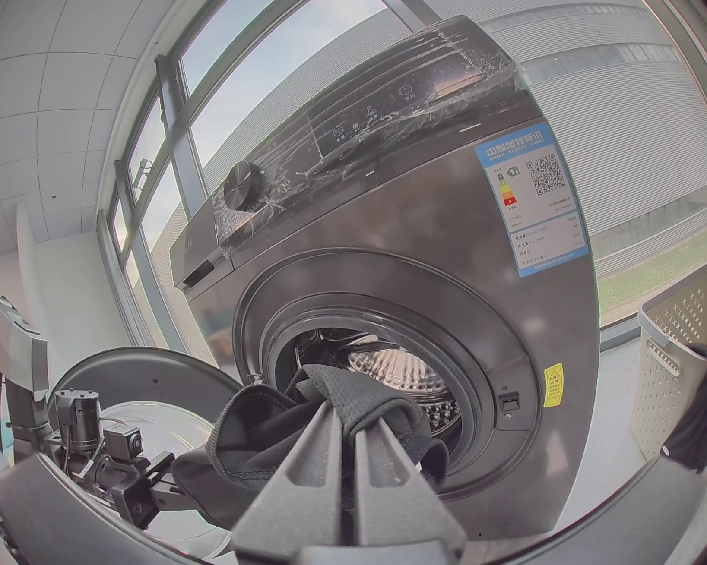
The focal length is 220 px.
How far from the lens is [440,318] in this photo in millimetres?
209

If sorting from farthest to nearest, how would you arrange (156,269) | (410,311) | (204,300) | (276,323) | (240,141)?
(156,269)
(240,141)
(204,300)
(276,323)
(410,311)

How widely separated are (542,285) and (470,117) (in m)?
0.147

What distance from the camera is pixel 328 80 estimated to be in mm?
751

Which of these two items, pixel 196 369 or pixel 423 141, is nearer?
pixel 423 141

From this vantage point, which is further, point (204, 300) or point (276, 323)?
point (204, 300)

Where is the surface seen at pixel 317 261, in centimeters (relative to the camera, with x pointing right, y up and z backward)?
(-3.8, 2.3, -23.8)

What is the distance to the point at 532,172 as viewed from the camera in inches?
5.40

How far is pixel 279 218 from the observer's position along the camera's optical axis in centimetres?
23.3

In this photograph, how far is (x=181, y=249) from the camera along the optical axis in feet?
1.136

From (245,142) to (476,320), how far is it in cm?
136.3

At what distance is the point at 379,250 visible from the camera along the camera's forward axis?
0.674 feet

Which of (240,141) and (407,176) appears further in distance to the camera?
(240,141)

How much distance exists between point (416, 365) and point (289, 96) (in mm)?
1249

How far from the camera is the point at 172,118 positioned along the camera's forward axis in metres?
1.102

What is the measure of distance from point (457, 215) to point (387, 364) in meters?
0.512

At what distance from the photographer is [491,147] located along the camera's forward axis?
14.4 cm

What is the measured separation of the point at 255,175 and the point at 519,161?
259mm

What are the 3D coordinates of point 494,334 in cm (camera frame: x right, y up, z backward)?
(13.2, -4.8, -18.8)

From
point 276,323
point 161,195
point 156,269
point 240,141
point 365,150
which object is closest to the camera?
point 365,150

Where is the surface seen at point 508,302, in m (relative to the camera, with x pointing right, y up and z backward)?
(0.134, -0.018, -0.173)

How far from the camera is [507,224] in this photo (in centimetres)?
15.6

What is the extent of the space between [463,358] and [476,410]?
7.0 cm
